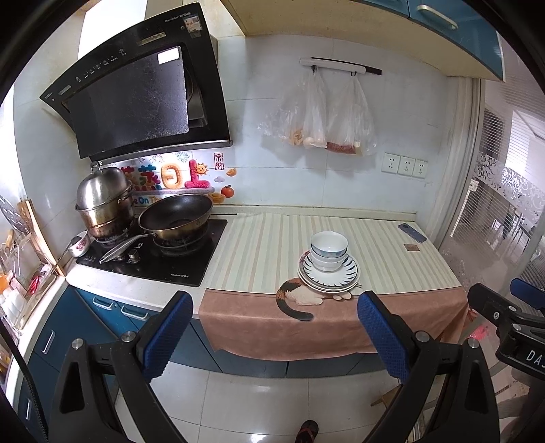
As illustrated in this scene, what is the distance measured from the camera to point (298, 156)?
0.83m

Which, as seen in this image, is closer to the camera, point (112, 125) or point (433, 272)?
point (112, 125)

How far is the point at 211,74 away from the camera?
490mm

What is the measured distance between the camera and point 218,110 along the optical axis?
620 mm

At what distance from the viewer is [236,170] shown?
87.7 centimetres

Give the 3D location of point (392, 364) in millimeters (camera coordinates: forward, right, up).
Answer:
(67, 53, -59)

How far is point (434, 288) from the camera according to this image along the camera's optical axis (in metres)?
0.57

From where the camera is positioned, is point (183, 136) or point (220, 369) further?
point (220, 369)

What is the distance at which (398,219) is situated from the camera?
951 millimetres

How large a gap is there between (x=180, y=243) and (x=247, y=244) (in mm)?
257

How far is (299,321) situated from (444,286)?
584mm

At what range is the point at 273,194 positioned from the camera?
3.082 ft

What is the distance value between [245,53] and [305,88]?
0.28 metres

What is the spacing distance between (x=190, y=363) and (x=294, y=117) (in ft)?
4.12

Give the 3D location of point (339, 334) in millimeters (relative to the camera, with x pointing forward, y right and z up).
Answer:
(547, 196, -308)

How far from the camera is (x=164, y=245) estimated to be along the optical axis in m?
0.69

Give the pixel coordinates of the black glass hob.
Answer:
[150, 259]

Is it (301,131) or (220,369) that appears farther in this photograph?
(220,369)
